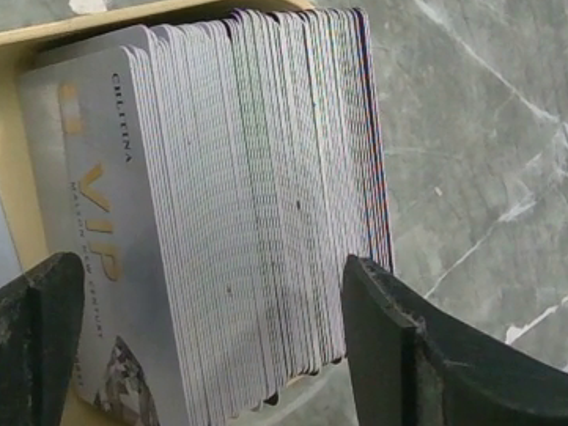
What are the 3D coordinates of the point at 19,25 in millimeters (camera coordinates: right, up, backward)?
(-69, 49, -171)

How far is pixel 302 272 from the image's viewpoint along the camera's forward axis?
161mm

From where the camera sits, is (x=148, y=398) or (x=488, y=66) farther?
(x=488, y=66)

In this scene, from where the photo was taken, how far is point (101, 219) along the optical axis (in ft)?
0.494

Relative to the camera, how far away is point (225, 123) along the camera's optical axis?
144 millimetres

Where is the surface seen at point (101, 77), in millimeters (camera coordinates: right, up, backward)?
(-38, 28, -138)

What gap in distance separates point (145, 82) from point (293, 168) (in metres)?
0.042

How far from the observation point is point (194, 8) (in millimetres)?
155

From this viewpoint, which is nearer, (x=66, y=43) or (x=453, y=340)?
(x=453, y=340)

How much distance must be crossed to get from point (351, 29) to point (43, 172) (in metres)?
0.085

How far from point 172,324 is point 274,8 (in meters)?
0.084

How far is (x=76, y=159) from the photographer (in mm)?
153

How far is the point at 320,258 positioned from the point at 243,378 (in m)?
0.034

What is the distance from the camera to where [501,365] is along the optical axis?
0.084 metres

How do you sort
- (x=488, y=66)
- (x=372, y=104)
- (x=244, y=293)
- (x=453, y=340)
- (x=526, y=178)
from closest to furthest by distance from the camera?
(x=453, y=340)
(x=244, y=293)
(x=372, y=104)
(x=488, y=66)
(x=526, y=178)

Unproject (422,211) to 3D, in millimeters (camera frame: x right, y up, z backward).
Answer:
(56, 1, -286)

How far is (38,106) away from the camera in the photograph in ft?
0.530

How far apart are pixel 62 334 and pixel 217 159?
47 mm

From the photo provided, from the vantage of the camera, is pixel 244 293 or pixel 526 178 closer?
pixel 244 293

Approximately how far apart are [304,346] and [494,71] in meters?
0.203

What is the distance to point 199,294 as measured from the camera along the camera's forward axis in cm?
14.2

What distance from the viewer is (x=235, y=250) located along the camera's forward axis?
14.8 centimetres

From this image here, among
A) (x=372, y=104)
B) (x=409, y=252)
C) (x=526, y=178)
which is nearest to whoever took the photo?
(x=372, y=104)
